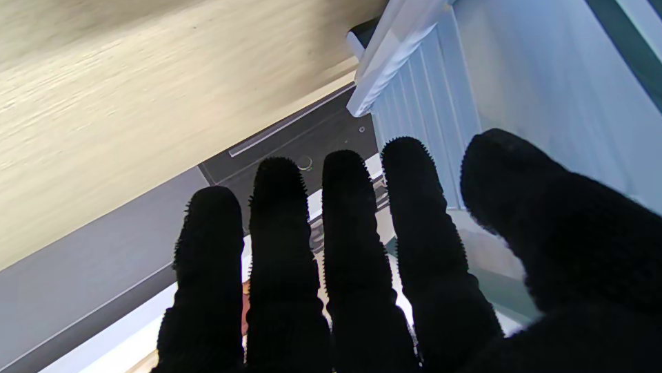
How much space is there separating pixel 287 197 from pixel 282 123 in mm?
424

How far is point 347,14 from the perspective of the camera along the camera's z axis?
0.30m

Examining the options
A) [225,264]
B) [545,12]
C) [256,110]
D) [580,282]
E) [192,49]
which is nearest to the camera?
[580,282]

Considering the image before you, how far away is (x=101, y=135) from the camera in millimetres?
260

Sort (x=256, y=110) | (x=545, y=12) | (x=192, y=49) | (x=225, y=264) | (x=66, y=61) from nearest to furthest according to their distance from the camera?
(x=225, y=264) < (x=545, y=12) < (x=66, y=61) < (x=192, y=49) < (x=256, y=110)

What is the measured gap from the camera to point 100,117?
236 millimetres

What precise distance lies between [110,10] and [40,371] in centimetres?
51.0

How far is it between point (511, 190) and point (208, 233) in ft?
0.25

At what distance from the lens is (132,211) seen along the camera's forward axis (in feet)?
1.67

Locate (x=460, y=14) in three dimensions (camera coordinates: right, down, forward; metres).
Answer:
(0.056, -0.074, 0.156)

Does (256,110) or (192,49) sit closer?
(192,49)

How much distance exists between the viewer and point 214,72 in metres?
0.26

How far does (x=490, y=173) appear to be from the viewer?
3.32 inches

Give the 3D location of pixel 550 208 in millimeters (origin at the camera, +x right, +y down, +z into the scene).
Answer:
(41, 4, 68)

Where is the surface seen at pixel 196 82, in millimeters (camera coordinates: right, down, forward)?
(-93, -73, 265)

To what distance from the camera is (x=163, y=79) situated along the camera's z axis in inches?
9.26

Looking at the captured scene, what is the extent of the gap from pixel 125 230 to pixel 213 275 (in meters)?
0.47

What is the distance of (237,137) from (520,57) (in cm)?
37.2

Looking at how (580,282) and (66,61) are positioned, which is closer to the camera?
(580,282)

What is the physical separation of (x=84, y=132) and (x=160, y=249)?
30.7cm

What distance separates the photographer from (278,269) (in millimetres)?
102

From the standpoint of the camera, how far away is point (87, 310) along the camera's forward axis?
500 millimetres

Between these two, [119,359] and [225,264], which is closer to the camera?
[225,264]
